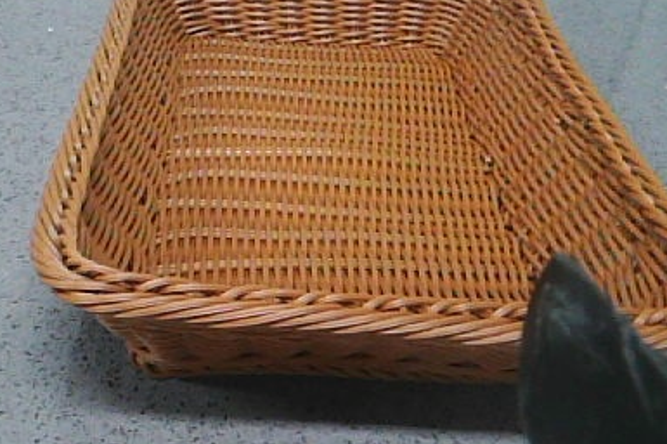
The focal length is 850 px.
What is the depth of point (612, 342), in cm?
8.6
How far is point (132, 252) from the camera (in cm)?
35.3
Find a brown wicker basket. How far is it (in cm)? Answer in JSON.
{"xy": [328, 158], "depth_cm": 44.4}
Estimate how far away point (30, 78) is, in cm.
50.6
